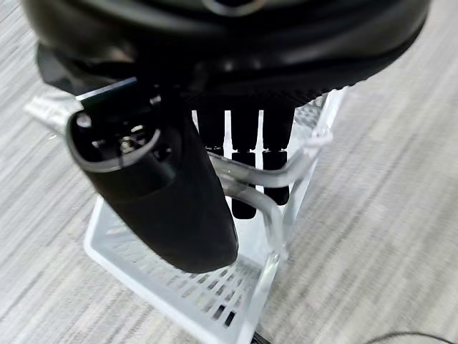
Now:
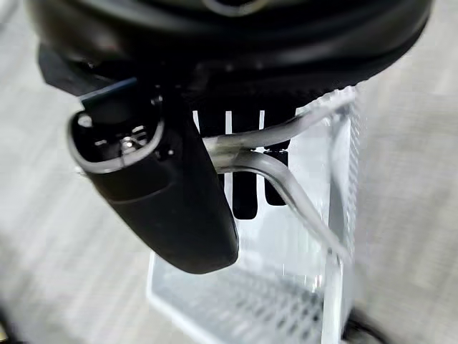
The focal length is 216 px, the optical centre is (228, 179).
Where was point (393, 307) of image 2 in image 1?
[293, 326]
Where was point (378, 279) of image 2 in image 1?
[286, 299]
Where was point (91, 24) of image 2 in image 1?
on the gripper
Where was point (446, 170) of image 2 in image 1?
[361, 211]
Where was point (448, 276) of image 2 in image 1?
[342, 305]
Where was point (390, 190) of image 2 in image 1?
[313, 220]
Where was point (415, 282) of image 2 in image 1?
[315, 306]
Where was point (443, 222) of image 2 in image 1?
[348, 257]
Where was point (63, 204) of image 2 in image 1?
out of view
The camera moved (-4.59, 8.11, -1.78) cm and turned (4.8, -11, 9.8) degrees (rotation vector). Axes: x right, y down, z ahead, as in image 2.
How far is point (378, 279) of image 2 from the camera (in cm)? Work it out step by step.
Match in image 1: (286, 299)
Lens distortion: small
Without the rotation = (286, 299) rotated by (-4.8, 11, -9.8) degrees = (363, 318)
Disparity in y = 318 − 279 = 39 px
Pixels from centre = 318 − 179 = 139 px
Depth = (focal length × move down − pixels from centre × move ahead) / disparity = (216 × 8.11 − 139 × (-1.78)) / 39 = (1751.76 − (-247.42)) / 39 = 1999.18 / 39 = 51.3 cm
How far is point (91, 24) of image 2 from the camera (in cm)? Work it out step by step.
Match in image 1: it moves with the camera, so can't triangulate
Estimated depth ≈ 4.2 cm
